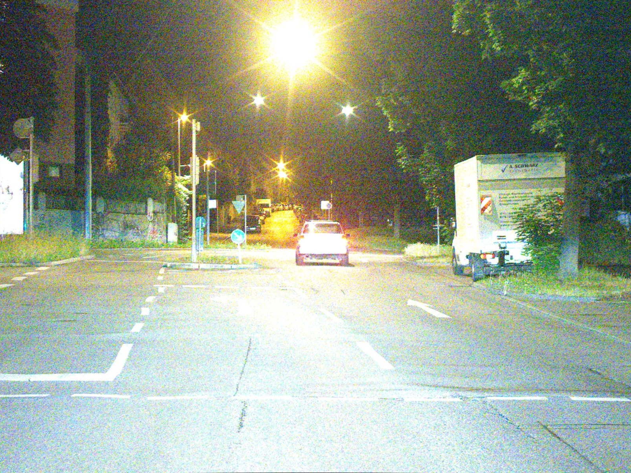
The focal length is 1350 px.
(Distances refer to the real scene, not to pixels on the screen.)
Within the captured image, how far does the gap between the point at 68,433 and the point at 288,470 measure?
203 cm

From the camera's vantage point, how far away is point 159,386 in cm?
1231

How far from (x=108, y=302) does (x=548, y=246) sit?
1051 cm

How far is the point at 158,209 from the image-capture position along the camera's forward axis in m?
72.9

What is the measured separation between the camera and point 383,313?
2244 centimetres

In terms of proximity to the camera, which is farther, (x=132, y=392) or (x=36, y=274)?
(x=36, y=274)

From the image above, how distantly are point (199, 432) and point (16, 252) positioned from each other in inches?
1143

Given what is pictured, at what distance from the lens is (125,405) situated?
11.0 meters

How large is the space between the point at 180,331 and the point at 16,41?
117 ft

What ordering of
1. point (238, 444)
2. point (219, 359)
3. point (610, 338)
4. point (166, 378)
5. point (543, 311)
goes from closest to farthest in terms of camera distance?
point (238, 444) → point (166, 378) → point (219, 359) → point (610, 338) → point (543, 311)

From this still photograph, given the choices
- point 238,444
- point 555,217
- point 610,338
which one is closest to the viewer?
point 238,444

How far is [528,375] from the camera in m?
13.6

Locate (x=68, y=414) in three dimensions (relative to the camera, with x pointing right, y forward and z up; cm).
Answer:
(-193, 1050, -138)

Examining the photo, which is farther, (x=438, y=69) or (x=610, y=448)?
(x=438, y=69)

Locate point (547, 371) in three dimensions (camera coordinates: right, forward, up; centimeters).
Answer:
(240, 1404, -139)

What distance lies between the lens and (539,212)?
29.3m

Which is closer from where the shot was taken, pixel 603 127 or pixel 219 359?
pixel 219 359

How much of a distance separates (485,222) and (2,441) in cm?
2422

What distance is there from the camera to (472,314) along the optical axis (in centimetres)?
2264

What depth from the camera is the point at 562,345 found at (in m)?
17.0

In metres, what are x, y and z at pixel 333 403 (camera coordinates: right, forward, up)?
(0.15, 11.37, -1.39)

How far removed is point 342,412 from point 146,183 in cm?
6265

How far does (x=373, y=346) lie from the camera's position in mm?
16371
